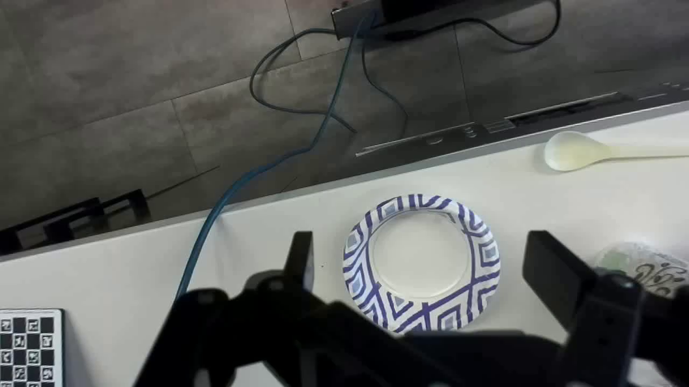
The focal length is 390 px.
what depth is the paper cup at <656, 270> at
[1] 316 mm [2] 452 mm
[1]

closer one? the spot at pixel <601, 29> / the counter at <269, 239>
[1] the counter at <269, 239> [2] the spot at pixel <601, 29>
[1]

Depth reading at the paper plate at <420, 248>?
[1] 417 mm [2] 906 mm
[1]

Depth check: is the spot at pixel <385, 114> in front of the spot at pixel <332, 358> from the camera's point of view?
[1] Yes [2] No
[2]

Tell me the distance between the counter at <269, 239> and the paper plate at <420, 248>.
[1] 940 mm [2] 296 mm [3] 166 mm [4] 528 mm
[3]

